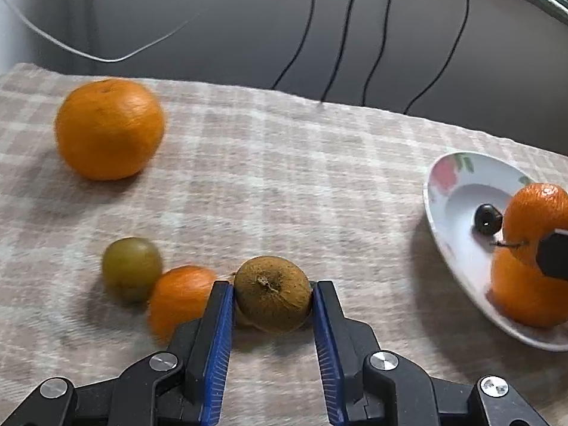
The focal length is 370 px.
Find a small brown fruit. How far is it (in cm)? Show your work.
Location: (272, 290)
Endpoints: (272, 256), (272, 333)
Size in the image = 333 - 256 = 77 px
Actual size ≈ 2.5 cm
Depth = focal length × actual size / size in the image = 370 × 2.5 / 77 = 12.0 cm
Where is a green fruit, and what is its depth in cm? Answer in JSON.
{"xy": [132, 265], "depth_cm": 15.8}
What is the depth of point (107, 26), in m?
0.41
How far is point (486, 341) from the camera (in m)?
0.19
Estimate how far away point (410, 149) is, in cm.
31.8
